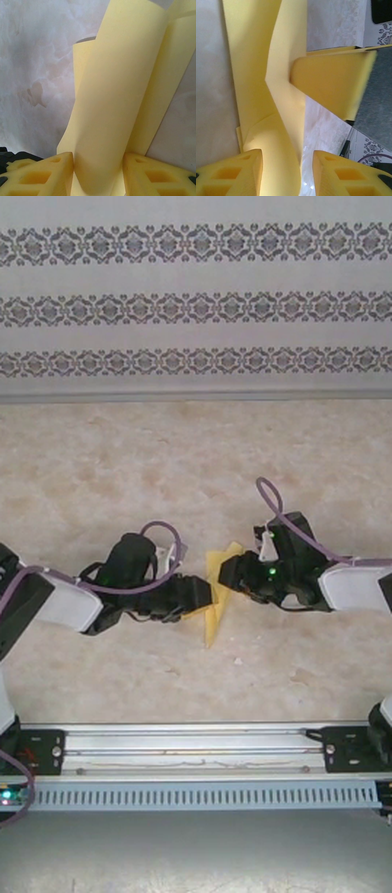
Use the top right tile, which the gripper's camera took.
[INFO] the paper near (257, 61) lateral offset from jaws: Left by 1.6 centimetres.
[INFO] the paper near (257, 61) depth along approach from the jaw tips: 1.6 centimetres.
